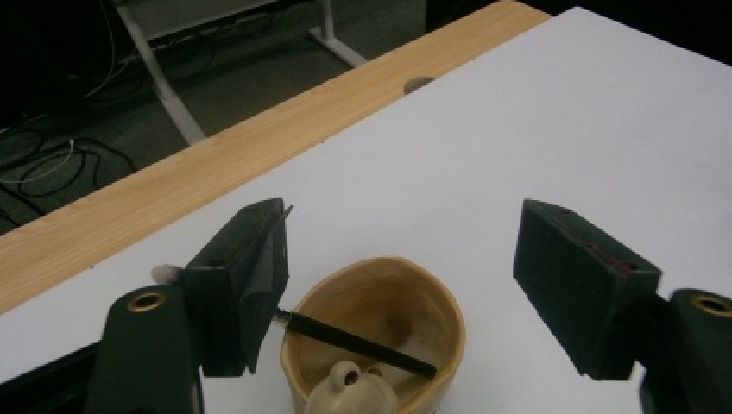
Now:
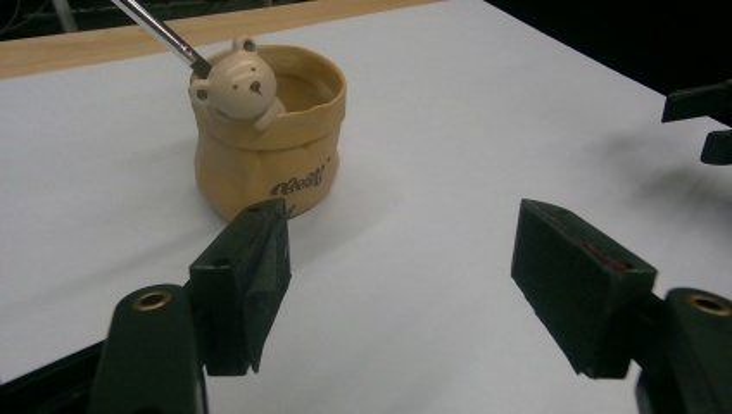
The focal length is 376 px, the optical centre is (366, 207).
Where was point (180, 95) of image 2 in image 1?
hidden
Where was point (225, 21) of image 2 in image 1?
[295, 110]
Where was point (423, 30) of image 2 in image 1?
[518, 79]
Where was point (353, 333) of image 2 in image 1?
out of view
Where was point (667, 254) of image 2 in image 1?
out of view
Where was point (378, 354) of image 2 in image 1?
out of view
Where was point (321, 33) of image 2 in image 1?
[400, 115]
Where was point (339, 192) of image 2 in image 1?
[452, 383]
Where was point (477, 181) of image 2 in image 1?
hidden
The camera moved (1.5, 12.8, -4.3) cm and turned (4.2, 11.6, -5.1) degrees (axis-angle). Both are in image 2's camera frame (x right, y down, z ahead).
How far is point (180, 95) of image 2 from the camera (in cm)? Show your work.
Same point in image 1: hidden, so can't triangulate
Depth by eye ≈ 29.0 cm
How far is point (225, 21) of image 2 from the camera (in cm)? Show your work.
Same point in image 1: (295, 110)
Lens distortion: small
Without the rotation = (295, 110) rotated by (-4.2, -11.6, 5.1) degrees = (222, 125)
Shift in y = 125 - 21 = 104 px
Pixels from centre = 125 - 207 = -82 px
Depth = (focal length · move down - pixels from centre · move ahead) / shift = (376 · 12.8 - (-82) · (-4.3)) / 104 = (4812.8 - 352.6) / 104 = 4460.2 / 104 = 42.9 cm
